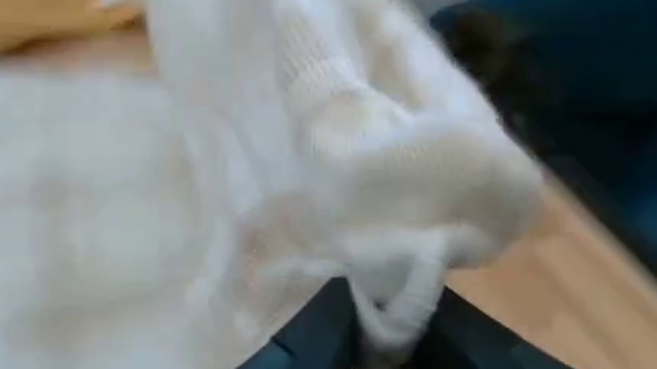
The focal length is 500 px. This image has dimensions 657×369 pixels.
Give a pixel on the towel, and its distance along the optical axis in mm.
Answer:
(71,243), 255 mm

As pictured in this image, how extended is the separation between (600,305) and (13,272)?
306 mm

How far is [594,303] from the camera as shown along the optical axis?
265 mm

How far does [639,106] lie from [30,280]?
792 millimetres

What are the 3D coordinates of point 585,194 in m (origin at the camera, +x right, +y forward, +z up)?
(0.159, 0.304, -0.006)

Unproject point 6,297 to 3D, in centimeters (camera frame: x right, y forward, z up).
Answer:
(-15.6, 23.8, -5.5)

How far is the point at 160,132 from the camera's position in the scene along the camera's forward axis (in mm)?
292

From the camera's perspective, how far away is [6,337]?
0.750ft

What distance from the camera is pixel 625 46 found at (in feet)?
2.352

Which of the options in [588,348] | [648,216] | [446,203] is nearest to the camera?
[446,203]

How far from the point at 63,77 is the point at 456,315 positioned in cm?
30.2

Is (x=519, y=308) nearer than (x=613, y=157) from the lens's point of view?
Yes

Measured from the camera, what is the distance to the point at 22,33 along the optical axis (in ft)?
1.040

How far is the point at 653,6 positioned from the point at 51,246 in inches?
31.93

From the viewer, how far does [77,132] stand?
0.942 ft

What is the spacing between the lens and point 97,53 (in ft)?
1.066

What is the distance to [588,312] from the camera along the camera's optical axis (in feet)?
0.857

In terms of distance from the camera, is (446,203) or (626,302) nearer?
(446,203)
